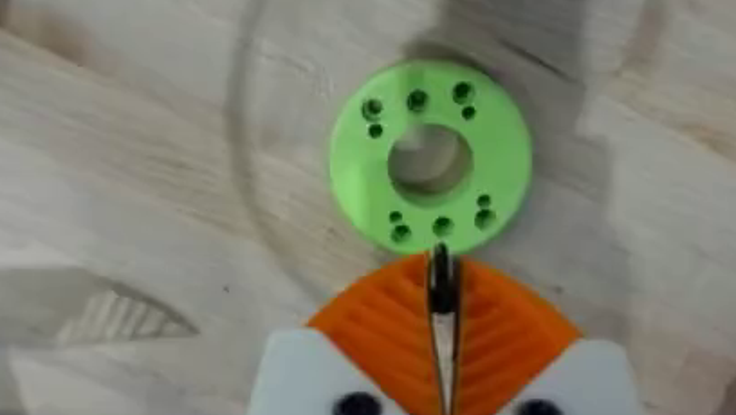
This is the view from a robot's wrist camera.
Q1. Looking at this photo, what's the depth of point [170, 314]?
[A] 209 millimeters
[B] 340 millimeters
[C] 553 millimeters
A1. B

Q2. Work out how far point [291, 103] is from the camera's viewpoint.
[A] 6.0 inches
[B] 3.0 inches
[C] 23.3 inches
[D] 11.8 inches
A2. D

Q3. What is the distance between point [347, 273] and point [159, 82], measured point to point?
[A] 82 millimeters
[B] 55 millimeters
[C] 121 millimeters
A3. C

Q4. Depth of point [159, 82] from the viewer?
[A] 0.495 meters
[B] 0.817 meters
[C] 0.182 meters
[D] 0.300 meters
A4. D

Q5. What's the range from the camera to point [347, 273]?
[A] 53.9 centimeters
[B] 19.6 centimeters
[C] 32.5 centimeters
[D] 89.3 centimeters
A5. C

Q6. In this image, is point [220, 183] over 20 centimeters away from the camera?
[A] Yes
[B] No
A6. A

